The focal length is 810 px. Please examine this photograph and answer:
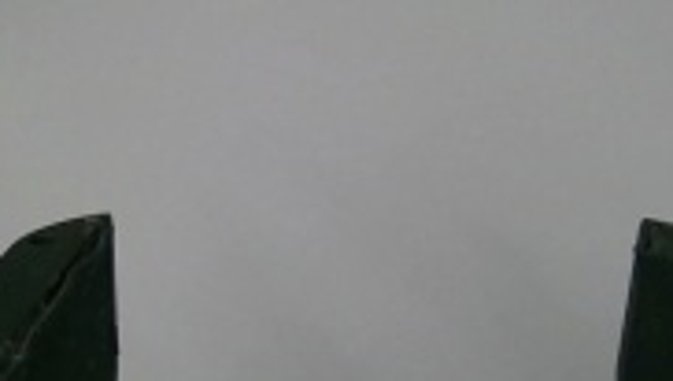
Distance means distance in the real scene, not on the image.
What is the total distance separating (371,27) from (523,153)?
0.072 meters

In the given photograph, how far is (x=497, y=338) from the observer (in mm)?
191

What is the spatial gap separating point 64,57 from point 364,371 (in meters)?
0.158

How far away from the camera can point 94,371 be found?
0.090 meters

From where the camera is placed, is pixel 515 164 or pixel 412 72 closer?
pixel 515 164

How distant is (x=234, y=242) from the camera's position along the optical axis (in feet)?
0.709

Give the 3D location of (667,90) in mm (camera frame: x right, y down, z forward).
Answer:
(95, -29, 237)

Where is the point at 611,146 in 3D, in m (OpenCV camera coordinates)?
(0.075, -0.012, 0.226)

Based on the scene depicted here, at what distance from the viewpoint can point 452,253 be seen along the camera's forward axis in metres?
0.208

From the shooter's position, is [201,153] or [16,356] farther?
[201,153]

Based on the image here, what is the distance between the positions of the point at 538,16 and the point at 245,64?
95 millimetres

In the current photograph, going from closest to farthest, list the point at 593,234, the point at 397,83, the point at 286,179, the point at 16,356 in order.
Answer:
the point at 16,356 < the point at 593,234 < the point at 286,179 < the point at 397,83

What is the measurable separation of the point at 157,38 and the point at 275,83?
5.0cm

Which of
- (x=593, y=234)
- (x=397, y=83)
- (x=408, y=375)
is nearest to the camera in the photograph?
(x=408, y=375)

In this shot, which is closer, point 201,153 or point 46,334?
point 46,334

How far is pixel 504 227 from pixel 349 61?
8.0 centimetres

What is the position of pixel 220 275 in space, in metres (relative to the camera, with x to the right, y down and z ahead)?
(-0.031, 0.022, 0.210)

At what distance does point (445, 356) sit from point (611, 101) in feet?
0.316

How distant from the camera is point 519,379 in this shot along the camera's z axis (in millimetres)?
184

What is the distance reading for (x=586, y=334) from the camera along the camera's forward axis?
0.190 meters

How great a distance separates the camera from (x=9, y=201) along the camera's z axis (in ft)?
0.763

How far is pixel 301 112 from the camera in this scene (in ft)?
0.806

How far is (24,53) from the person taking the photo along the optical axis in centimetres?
27.7
